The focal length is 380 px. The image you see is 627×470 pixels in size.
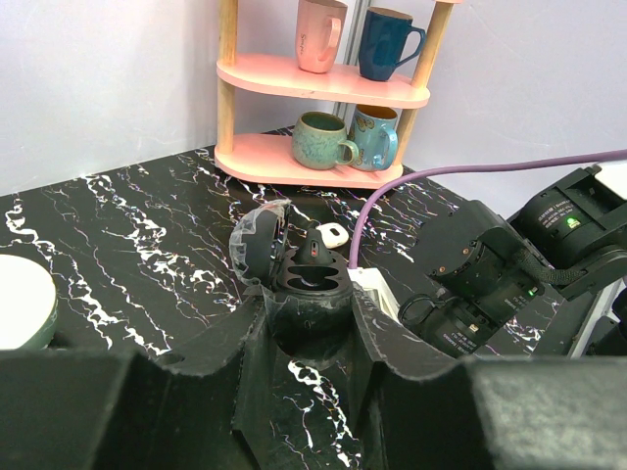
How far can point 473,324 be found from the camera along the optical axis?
0.331 m

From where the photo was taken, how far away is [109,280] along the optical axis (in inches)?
19.56

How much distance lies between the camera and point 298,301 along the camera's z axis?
10.2cm

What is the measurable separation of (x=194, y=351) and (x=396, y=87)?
731 mm

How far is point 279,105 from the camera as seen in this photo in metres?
0.898

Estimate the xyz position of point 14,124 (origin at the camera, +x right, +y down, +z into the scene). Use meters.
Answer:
(-0.437, -0.166, 0.549)

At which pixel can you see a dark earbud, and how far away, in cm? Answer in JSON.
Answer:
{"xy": [314, 250], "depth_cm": 13.6}

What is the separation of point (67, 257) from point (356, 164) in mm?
528

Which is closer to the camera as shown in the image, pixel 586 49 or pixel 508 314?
pixel 508 314

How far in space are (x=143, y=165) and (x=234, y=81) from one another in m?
0.247

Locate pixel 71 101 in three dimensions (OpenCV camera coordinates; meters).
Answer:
(-0.377, -0.212, 0.584)

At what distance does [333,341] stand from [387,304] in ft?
0.813

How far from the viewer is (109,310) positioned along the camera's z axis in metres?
0.461

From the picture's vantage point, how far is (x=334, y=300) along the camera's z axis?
4.19 inches

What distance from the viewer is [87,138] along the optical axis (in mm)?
634

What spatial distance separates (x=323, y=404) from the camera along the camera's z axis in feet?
1.364

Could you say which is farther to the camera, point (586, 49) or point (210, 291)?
point (586, 49)

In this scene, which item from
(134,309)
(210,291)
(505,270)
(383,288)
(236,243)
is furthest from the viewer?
(210,291)

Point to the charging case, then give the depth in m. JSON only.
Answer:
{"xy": [309, 284], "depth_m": 0.116}
